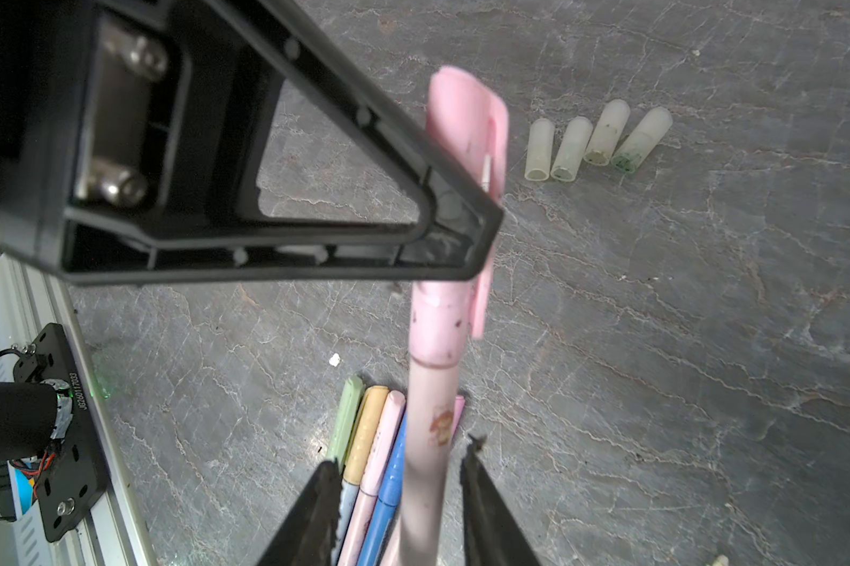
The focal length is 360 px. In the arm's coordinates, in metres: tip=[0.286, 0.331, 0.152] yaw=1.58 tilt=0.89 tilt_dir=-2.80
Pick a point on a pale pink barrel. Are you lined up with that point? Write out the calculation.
Pale pink barrel: pixel (426, 467)
Spot straight below the gripper: (392, 482)
Gap right in the image ≈ 0.011 m
Gap up in the image ≈ 0.004 m
Image right, in the arm's axes = (cos(yaw), sin(yaw)) = (cos(1.58), sin(1.58)) = (-0.009, 1.000)
Image up, in the arm's axes = (-sin(yaw), cos(yaw)) = (-1.000, -0.009)
Move = gap right × image right + gap up × image up = 0.011 × (-0.009, 1.000) + 0.004 × (-1.000, -0.009) = (-0.004, 0.011) m
Target = tip + move = (0.286, 0.331) + (-0.004, 0.011) = (0.282, 0.342) m
Distance to move = √((-0.004)² + 0.011²) = 0.012 m
Lined up (within 0.02 m)? 0.012 < 0.02, so yes
